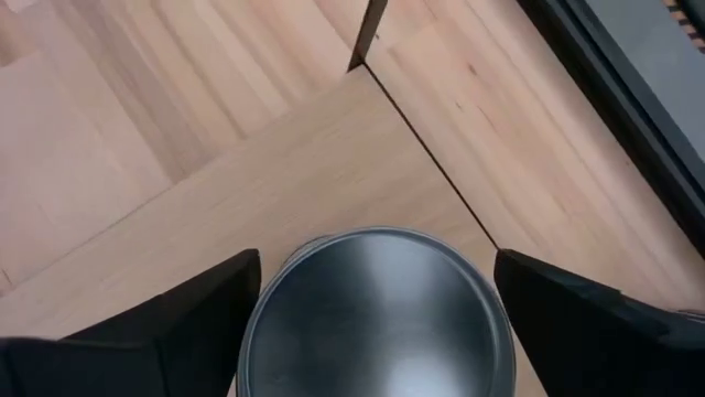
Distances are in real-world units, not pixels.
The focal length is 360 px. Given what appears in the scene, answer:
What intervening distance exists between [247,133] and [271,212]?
0.07 metres

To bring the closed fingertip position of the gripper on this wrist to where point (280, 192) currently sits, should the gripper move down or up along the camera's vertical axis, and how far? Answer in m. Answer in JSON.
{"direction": "up", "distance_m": 0.023}

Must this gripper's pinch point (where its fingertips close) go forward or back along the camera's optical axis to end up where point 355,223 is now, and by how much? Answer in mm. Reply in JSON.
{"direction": "forward", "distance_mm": 76}

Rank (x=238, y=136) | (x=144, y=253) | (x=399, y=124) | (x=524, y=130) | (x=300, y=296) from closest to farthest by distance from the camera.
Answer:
(x=300, y=296) < (x=144, y=253) < (x=399, y=124) < (x=238, y=136) < (x=524, y=130)

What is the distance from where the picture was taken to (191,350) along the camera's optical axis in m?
0.07

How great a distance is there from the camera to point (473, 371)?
0.09 metres

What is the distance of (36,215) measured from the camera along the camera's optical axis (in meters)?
0.21

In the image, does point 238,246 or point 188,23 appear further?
point 188,23

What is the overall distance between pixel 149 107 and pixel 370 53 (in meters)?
0.15

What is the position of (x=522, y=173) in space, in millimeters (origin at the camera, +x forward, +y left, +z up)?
(253, -123, 19)

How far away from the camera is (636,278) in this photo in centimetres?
25.7

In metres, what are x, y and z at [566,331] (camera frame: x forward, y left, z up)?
(0.077, -0.047, -0.028)

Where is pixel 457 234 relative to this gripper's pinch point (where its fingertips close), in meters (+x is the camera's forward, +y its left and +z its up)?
(0.083, -0.047, 0.000)

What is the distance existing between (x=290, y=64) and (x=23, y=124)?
0.535 ft

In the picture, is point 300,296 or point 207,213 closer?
point 300,296

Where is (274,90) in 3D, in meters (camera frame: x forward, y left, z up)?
(0.234, 0.050, 0.072)

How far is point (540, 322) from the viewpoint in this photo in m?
0.09

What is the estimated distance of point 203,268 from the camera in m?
0.17

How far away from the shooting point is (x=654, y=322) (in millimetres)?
62

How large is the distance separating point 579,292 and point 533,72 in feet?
0.78

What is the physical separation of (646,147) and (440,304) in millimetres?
262

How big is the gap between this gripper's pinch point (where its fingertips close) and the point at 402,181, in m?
0.09

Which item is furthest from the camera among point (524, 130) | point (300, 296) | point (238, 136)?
point (524, 130)

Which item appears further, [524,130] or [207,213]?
[524,130]

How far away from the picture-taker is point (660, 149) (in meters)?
0.25

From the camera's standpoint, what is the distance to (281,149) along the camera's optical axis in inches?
7.28

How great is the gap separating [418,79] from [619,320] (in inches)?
8.44
